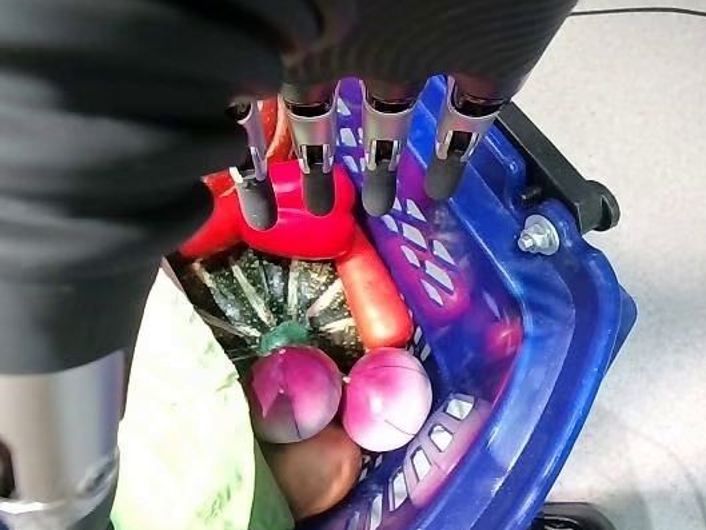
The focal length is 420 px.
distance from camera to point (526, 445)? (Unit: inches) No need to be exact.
6 in

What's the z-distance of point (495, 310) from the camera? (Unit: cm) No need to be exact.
19 cm

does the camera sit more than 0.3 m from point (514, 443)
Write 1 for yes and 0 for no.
0

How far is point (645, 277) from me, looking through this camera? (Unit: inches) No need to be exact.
25 in

